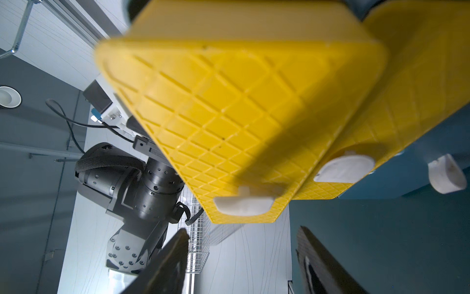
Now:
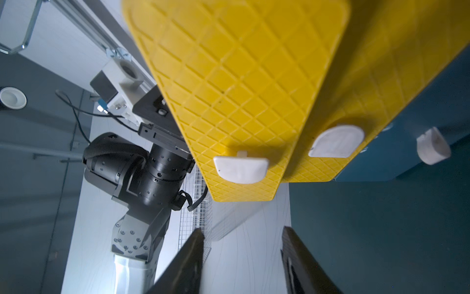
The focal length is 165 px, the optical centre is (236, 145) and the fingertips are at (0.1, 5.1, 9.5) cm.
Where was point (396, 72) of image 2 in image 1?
[415, 106]
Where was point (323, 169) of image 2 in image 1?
[326, 189]
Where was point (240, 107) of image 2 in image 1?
[244, 151]
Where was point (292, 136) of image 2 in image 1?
[300, 175]
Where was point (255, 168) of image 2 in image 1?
[259, 205]
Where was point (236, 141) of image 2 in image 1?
[238, 179]
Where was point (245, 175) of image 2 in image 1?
[247, 211]
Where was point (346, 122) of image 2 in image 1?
[355, 150]
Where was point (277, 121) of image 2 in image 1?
[285, 163]
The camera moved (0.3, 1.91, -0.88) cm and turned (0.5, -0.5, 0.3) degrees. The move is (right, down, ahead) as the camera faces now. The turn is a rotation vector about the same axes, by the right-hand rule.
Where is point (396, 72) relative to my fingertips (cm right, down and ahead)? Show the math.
Match in image 1: (415, 106)
Lens distortion: small
With the camera's turn undone = (415, 106) rotated by (-0.5, 0.5, -0.3) degrees = (418, 106)
Parallax in y = 106 - 72 = 34 px
Pixels from centre = 106 - 145 = -39 px
Depth = (focal length · move down - pixels from centre · move ahead) / parallax = (165 · 1.91 - (-39) · (-0.88)) / 34 = (315.15 - 34.32) / 34 = 280.83 / 34 = 8.3 cm
Right of the camera ≈ 8.0 cm
Down from the camera ≈ -3.4 cm
Offset = (right, down, depth) - fingertips = (8.0, -3.4, 8.3) - (0.1, 5.1, 9.5) = (7.9, -8.5, -1.2) cm
Would the fingertips close on that exact spot? no
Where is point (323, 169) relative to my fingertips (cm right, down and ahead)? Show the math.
Match in image 1: (326, 189)
Lens distortion: small
With the camera's turn undone = (326, 189) rotated by (-0.5, 0.5, -0.3) degrees = (328, 190)
Parallax in y = 190 - 169 = 21 px
Pixels from centre = 190 - 145 = 45 px
Depth = (focal length · move down - pixels from centre · move ahead) / parallax = (165 · 1.91 - 45 · (-0.88)) / 21 = (315.15 - (-39.6)) / 21 = 354.75 / 21 = 16.9 cm
Right of the camera ≈ 8.8 cm
Down from the camera ≈ 2.3 cm
Offset = (right, down, depth) - fingertips = (8.8, 2.3, 16.9) - (0.1, 5.1, 9.5) = (8.7, -2.8, 7.4) cm
Would the fingertips close on that exact spot? no
